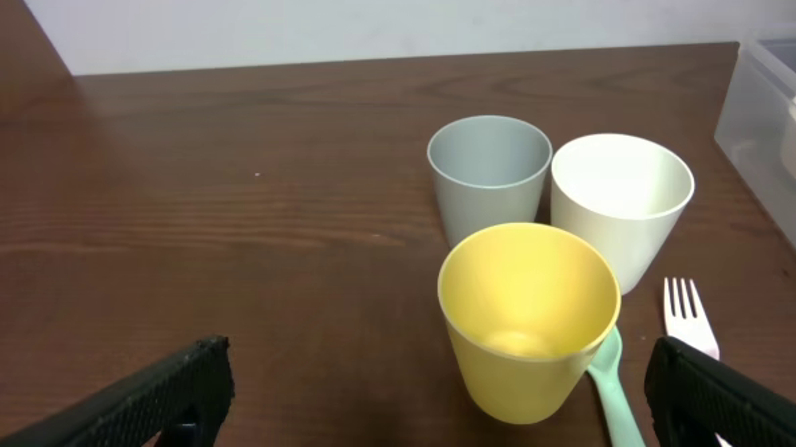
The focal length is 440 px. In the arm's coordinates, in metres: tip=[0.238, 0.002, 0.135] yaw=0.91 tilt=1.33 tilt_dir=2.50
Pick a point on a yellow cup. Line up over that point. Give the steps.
Yellow cup: at (529, 293)
Where the gripper would land: below the image
Gap right in the image ≈ 0.047 m
Gap up in the image ≈ 0.100 m
Image right, in the arm's axes = (cos(yaw), sin(yaw)) = (cos(0.91), sin(0.91)) = (0.614, 0.790)
Image up, in the arm's axes = (-sin(yaw), cos(yaw)) = (-0.790, 0.614)
Move = gap right × image right + gap up × image up = 0.047 × (0.614, 0.790) + 0.100 × (-0.790, 0.614) = (-0.050, 0.099) m
Goal = tip + move = (0.238, 0.002) + (-0.050, 0.099) = (0.188, 0.101) m
Distance to move = √((-0.050)² + 0.099²) = 0.111 m
Lined up already (within 0.02 m)? 0.111 ≥ 0.02, so no
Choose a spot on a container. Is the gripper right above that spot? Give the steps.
Container: at (785, 132)
Where the gripper would land: below the image
Gap right in the image ≈ 0.240 m
Gap up in the image ≈ 0.212 m
Image right, in the arm's axes = (cos(yaw), sin(yaw)) = (cos(0.91), sin(0.91)) = (0.614, 0.790)
Image up, in the arm's axes = (-sin(yaw), cos(yaw)) = (-0.790, 0.614)
Move = gap right × image right + gap up × image up = 0.240 × (0.614, 0.790) + 0.212 × (-0.790, 0.614) = (-0.020, 0.320) m
Goal = tip + move = (0.238, 0.002) + (-0.020, 0.320) = (0.218, 0.322) m
Distance to move = √((-0.020)² + 0.320²) = 0.321 m
Lined up (within 0.02 m)? 0.321 ≥ 0.02, so no
